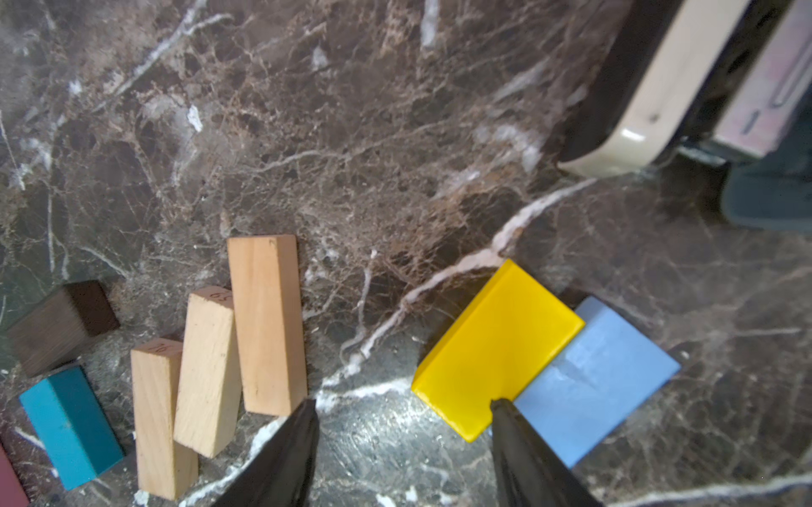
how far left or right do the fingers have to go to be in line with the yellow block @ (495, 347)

Probably 3 centimetres right.

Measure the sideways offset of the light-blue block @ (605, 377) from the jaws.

Maybe 7 centimetres right.

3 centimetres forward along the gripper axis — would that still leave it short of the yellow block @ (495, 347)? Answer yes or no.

No.

